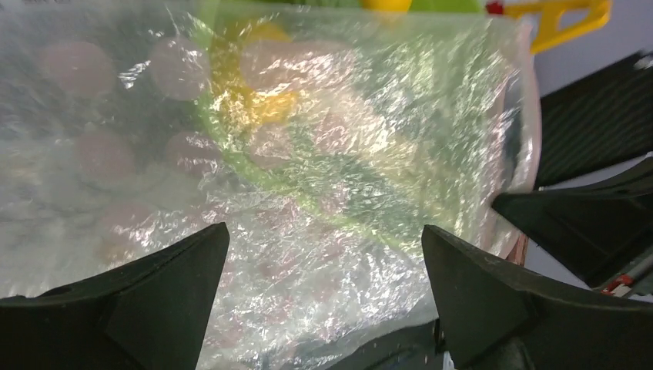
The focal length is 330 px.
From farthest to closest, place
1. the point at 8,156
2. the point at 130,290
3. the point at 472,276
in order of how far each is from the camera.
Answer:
1. the point at 8,156
2. the point at 472,276
3. the point at 130,290

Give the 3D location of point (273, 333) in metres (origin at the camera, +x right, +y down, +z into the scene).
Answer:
(-0.049, 0.129, 0.295)

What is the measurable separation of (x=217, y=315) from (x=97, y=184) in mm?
128

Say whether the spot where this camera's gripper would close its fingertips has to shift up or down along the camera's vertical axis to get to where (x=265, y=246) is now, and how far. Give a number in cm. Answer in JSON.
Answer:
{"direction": "down", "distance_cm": 3.0}

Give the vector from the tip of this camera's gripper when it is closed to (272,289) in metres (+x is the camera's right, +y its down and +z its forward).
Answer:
(-0.046, 0.070, 0.141)

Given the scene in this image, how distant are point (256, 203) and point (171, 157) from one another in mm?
73

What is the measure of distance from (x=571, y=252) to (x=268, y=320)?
0.246 m

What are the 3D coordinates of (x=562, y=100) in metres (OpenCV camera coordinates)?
(0.350, -0.131, 0.489)

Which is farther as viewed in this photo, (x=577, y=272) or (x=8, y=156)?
(x=577, y=272)

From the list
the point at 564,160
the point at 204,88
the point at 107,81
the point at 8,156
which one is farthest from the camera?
the point at 564,160

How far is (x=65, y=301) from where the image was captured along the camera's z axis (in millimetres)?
59

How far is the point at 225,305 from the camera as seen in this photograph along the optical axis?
0.259m

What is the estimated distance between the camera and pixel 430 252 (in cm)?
13.9

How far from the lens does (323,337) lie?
33.5 centimetres

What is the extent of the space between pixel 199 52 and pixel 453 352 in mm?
232

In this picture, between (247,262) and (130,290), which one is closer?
(130,290)

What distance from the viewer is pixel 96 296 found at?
6.7cm

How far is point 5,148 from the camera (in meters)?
0.167

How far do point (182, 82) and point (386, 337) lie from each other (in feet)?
1.208

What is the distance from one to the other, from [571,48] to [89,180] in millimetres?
939

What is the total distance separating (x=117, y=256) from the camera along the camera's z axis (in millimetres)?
205

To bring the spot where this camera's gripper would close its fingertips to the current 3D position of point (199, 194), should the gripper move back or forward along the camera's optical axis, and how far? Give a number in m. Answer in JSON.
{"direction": "forward", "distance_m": 0.090}

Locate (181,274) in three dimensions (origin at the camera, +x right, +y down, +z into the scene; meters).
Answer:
(-0.046, 0.027, 0.102)

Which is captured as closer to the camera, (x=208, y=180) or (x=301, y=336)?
(x=208, y=180)

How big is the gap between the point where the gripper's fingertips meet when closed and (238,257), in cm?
13.9

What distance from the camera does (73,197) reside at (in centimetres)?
18.7

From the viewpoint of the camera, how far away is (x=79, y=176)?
7.42 inches
